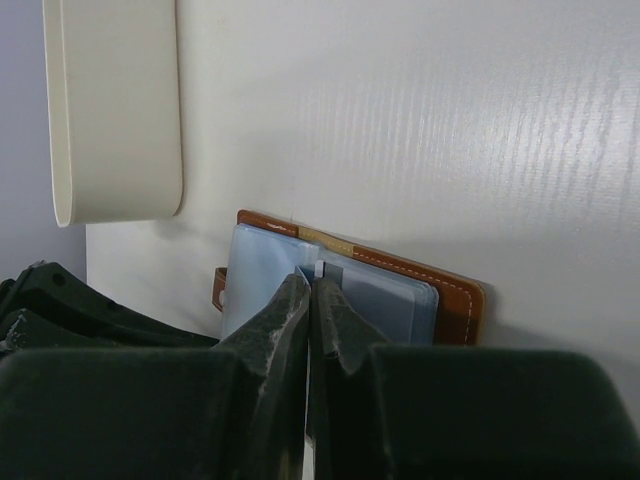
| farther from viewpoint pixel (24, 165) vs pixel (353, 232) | pixel (24, 165) |
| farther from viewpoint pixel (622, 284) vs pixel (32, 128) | pixel (32, 128) |
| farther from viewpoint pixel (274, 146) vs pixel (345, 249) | pixel (274, 146) |
